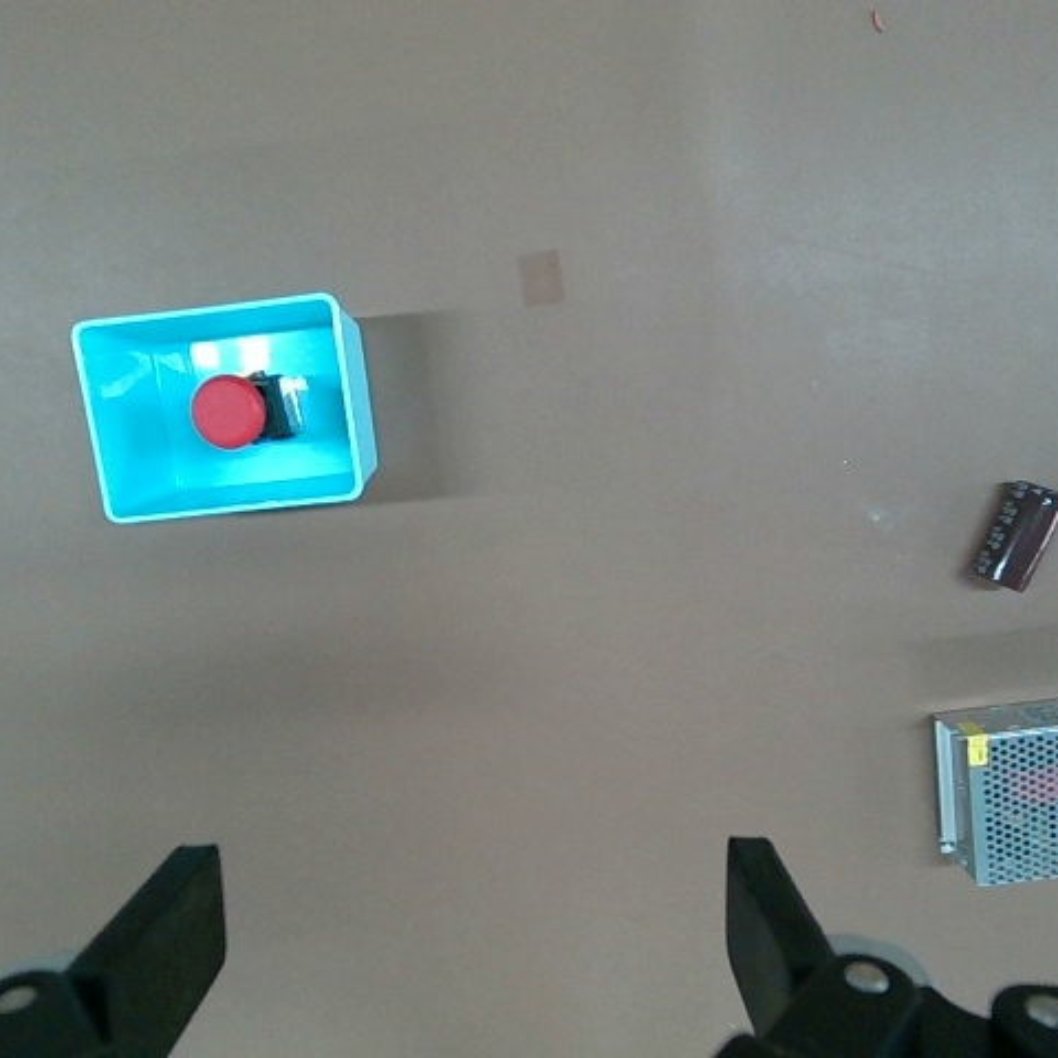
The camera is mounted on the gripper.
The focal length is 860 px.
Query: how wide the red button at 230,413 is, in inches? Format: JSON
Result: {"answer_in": 1.5}
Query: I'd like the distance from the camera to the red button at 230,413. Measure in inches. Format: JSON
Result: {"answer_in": 17.6}
